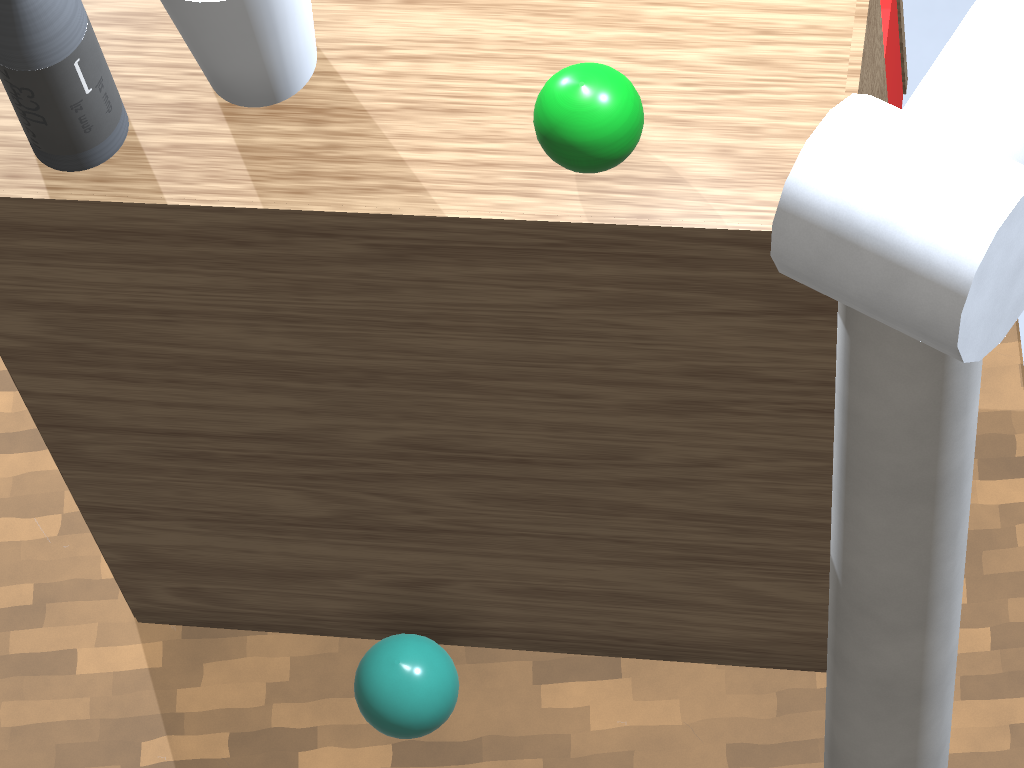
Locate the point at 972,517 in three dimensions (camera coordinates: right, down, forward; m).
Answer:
(0.298, 0.086, 2.061)

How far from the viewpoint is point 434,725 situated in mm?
2001

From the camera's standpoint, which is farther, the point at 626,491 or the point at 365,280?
the point at 626,491

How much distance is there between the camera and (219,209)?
1.673m

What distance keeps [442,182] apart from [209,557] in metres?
0.444

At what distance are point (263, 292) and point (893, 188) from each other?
489 millimetres

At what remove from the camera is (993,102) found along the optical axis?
4.576 feet

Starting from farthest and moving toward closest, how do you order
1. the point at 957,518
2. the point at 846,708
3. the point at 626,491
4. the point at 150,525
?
the point at 150,525 > the point at 626,491 > the point at 846,708 > the point at 957,518

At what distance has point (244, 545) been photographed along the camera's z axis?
199.2 centimetres

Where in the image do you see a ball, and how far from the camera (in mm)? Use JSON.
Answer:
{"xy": [406, 686], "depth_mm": 1983}

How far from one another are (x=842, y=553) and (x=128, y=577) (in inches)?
25.87

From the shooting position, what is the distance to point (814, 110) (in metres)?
1.648

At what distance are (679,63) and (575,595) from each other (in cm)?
43.0

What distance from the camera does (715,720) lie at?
6.593 ft

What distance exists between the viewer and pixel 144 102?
1716 mm

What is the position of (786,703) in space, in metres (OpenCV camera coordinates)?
(0.173, 0.202, 2.009)

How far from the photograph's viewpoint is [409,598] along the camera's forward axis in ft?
6.624

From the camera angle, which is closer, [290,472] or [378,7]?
[378,7]
